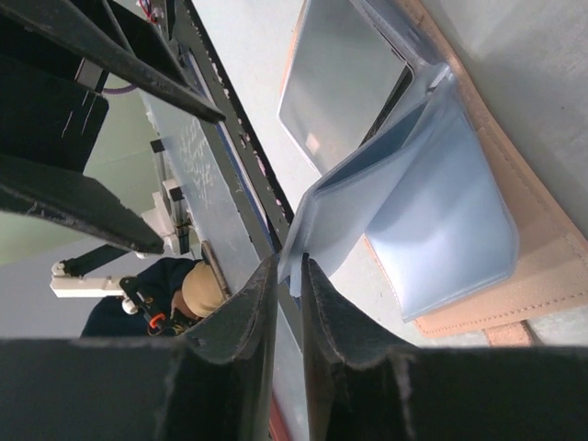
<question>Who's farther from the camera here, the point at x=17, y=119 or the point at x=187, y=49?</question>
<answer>The point at x=187, y=49</answer>
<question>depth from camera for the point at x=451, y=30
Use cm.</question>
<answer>About 12.4 cm</answer>
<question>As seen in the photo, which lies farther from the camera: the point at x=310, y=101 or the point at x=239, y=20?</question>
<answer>The point at x=239, y=20</answer>
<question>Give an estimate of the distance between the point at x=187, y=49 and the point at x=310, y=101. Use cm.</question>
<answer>About 28.7 cm</answer>
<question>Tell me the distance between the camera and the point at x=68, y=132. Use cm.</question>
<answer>About 18.2 cm</answer>
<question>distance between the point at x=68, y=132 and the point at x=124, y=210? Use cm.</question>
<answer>About 5.3 cm</answer>
